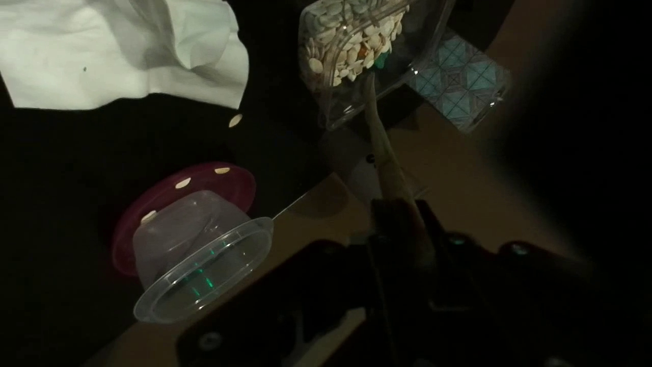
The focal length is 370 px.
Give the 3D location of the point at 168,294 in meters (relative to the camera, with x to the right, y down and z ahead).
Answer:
(-0.176, 0.121, 0.411)

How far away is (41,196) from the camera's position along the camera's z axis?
0.30 metres

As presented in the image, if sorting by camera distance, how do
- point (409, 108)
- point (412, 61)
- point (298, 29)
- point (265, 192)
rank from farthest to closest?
point (409, 108)
point (265, 192)
point (412, 61)
point (298, 29)

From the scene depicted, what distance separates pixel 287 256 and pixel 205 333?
568 millimetres

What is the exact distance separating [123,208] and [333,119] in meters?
0.24

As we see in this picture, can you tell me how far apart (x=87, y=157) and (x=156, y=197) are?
0.294 ft

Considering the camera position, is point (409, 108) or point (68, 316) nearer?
point (68, 316)

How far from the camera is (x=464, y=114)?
572 mm

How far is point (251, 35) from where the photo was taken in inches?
13.12

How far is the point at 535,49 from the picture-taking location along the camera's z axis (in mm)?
779

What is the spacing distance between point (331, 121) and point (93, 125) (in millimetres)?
223

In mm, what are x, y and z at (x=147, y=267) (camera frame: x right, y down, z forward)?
(-182, 84, 376)

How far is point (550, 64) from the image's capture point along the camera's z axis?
2.509 ft

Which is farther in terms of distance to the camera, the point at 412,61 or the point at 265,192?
the point at 265,192

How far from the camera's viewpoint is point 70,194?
32.3 cm

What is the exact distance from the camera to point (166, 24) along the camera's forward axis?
0.22 metres

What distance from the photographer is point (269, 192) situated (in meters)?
0.59

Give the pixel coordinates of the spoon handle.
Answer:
(384, 153)
